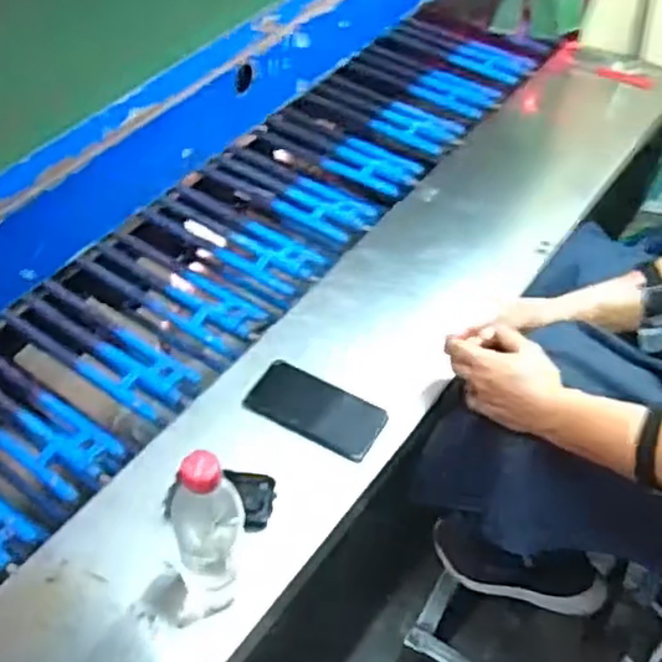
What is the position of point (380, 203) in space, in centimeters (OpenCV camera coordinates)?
(7.5, -19.7, 121.9)

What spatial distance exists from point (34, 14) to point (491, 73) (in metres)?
0.82

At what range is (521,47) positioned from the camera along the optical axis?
1.56 m

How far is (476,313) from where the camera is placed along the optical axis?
1049 mm

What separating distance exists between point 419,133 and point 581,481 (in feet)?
2.43

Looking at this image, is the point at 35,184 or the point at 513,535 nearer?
the point at 35,184

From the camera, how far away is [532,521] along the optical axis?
87.8cm

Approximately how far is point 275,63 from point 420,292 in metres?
0.46

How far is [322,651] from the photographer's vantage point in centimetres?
134.0

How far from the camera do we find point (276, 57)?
2.306 ft

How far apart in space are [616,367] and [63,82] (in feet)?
3.20

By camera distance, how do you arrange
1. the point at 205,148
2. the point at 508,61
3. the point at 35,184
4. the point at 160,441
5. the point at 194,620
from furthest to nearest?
the point at 508,61, the point at 160,441, the point at 194,620, the point at 205,148, the point at 35,184

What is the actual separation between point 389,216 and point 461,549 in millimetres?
529

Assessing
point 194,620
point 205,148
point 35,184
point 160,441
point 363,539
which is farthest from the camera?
point 363,539

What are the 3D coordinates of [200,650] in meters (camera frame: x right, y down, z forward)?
(-0.124, 0.304, 0.720)

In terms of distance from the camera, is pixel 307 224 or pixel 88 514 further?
pixel 307 224

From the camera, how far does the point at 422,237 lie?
1.16 metres

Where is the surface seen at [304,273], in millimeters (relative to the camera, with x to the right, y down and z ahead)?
(-39, -82, 1124)

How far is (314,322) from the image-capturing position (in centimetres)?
103.0

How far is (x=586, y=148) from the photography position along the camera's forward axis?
1514 mm

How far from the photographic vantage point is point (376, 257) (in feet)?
3.74

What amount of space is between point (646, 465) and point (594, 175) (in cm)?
92.4

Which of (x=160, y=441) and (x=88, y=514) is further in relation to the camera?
(x=160, y=441)
